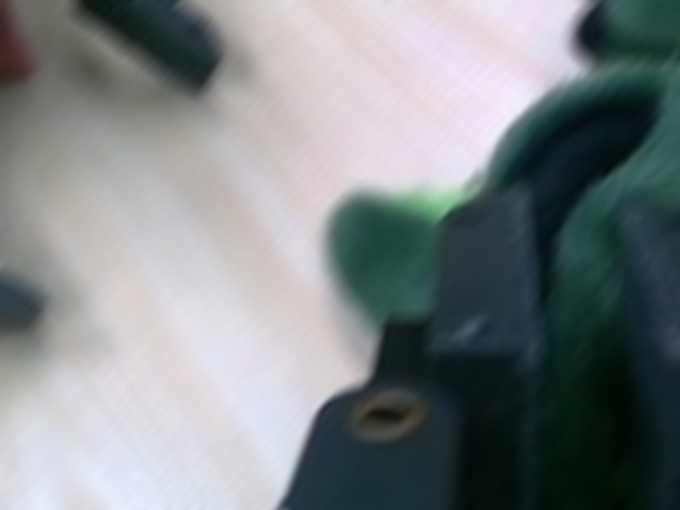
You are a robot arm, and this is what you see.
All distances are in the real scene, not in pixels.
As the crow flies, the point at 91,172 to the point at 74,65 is 4.8 centimeters.
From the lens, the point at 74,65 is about 29.9 centimeters away.
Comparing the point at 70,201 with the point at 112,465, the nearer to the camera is the point at 112,465.
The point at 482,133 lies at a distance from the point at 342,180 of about 3.8 centimeters.
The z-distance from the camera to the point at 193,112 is 27.1 centimeters.
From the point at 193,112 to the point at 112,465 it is 10.4 centimeters.
